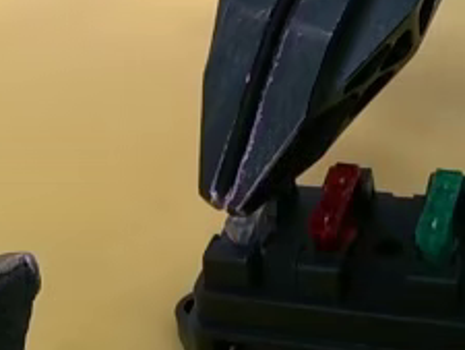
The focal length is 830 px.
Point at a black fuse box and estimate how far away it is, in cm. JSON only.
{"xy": [350, 342], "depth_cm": 13.7}
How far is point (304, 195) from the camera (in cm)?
15.3
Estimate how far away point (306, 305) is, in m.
0.137
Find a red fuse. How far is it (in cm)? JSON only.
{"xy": [331, 226], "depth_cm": 13.8}
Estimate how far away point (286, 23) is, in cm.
13.3
